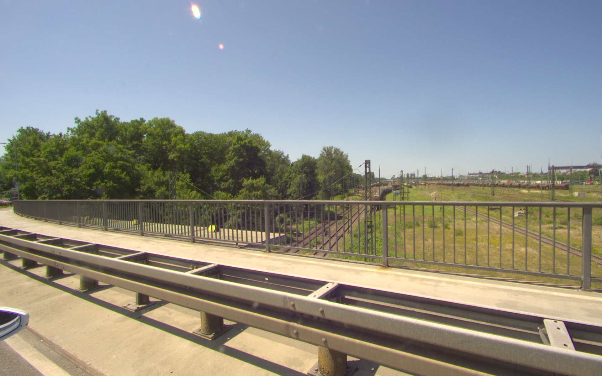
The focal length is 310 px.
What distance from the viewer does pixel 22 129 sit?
55.4 metres

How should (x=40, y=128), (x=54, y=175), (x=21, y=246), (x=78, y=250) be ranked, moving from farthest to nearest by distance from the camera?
(x=40, y=128) > (x=54, y=175) > (x=21, y=246) > (x=78, y=250)

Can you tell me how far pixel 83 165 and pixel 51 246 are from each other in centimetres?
4336

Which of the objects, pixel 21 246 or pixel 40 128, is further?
pixel 40 128

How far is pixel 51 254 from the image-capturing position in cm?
448

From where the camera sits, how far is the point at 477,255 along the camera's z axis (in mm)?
38930

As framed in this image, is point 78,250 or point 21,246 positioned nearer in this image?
point 78,250

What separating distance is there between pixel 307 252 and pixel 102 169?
30.2 metres

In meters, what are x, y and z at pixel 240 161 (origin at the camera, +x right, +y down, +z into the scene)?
(-13.29, -6.64, 66.55)

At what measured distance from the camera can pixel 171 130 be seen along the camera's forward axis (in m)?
63.4

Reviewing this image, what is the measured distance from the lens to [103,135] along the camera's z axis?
57.9m

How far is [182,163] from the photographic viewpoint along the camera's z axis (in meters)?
65.8

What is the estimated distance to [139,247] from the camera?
23.2ft

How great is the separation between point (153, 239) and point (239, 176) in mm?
60401

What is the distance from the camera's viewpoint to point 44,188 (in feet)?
132

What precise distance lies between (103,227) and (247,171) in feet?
186

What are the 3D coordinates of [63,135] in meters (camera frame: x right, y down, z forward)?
(-37.08, -8.71, 47.97)

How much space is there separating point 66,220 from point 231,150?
58.1 meters

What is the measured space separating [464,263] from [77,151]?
2041 inches

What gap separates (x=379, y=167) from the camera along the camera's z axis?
52.7m

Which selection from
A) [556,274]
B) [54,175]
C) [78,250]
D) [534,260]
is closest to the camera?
[78,250]

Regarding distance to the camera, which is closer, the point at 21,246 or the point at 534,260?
the point at 21,246

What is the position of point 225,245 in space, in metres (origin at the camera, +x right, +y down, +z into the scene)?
(-1.69, 1.12, 6.90)
